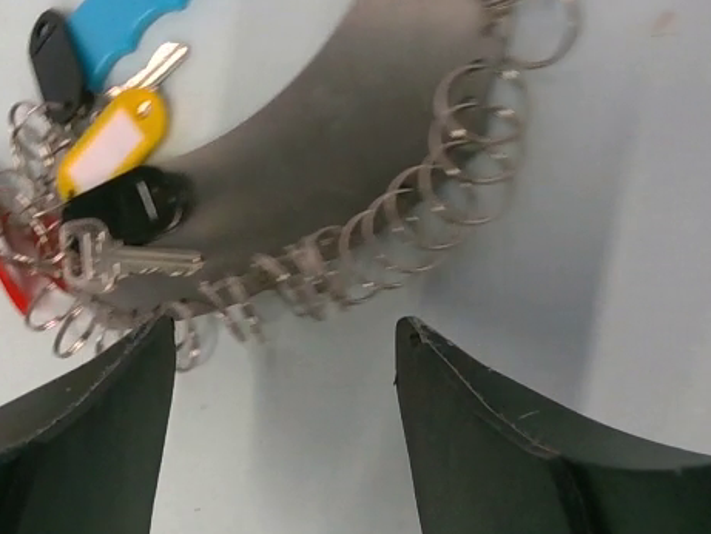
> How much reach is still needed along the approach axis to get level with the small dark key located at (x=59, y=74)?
roughly 103 mm
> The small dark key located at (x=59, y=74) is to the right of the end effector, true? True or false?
false
